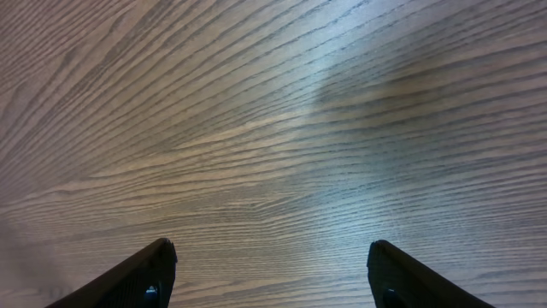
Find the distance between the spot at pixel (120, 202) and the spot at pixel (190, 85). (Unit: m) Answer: Best guess: 0.182 m.
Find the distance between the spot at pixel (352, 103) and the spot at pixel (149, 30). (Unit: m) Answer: Best guess: 0.172 m.
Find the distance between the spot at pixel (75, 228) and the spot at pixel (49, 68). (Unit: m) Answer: Best guess: 0.220 m.
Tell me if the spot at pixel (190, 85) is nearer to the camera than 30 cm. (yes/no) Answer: yes
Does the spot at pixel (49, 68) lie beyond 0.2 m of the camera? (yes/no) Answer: yes
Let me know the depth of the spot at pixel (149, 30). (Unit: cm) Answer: Close to 22.5 cm.
